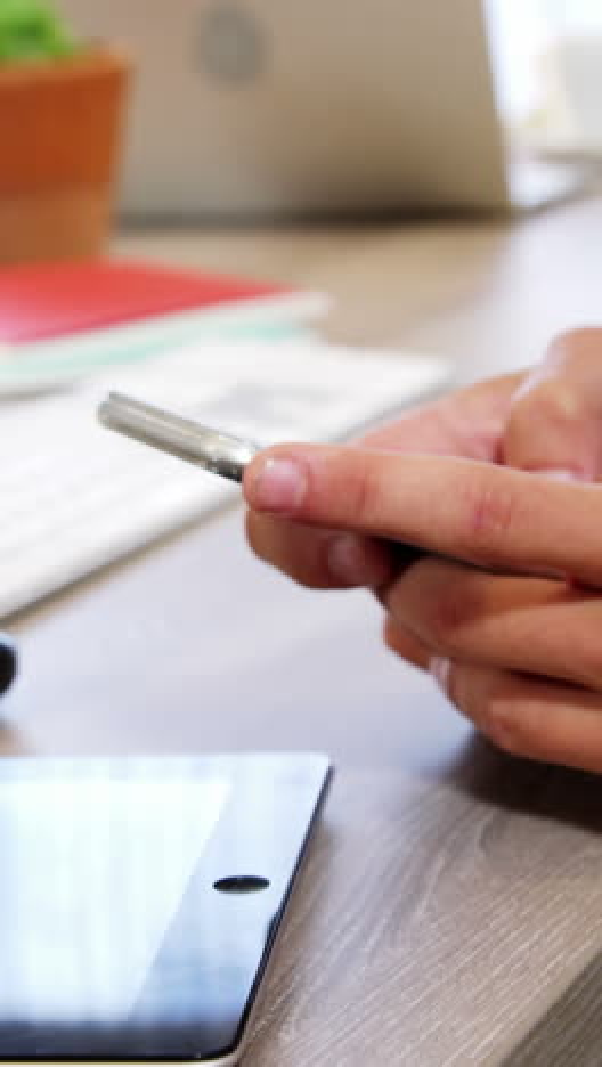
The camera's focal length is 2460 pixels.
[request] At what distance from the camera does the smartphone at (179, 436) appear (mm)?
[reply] 429mm
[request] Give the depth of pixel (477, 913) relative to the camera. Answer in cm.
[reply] 39.5cm
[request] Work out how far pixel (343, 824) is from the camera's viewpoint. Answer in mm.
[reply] 426mm
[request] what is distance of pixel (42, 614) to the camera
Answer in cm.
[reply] 53.3cm
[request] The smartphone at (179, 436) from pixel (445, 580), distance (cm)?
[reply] 5.7cm
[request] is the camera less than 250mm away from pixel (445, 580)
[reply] no
